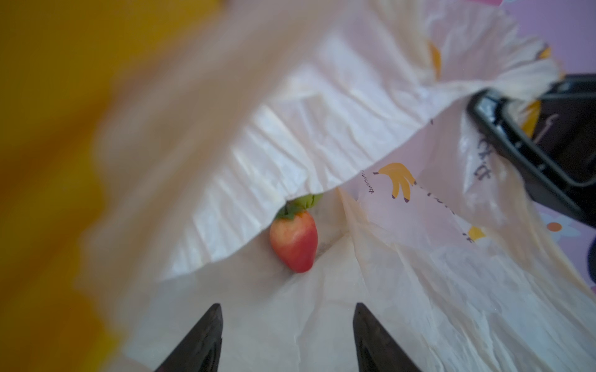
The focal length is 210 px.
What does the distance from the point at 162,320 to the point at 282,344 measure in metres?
0.124

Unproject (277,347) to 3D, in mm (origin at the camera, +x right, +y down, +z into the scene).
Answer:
(-12, 153, 224)

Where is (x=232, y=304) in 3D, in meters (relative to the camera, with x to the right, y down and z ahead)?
(-0.059, 0.106, 0.217)

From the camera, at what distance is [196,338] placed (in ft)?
0.235

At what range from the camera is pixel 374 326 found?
7.6cm

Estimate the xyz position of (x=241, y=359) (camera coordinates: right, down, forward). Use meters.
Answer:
(-0.046, 0.151, 0.204)

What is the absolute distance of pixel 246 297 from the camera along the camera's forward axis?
0.227m

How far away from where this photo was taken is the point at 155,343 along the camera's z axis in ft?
0.570

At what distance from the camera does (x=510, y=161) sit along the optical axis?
0.087m

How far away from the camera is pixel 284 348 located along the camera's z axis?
0.227 metres

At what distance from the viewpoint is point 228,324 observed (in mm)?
208

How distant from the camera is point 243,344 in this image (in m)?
0.209

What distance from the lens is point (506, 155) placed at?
87 mm
